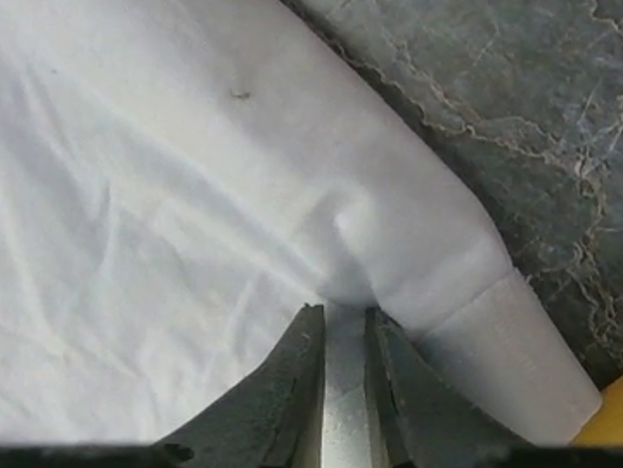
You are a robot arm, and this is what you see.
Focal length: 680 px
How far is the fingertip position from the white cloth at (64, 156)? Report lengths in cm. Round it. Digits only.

8

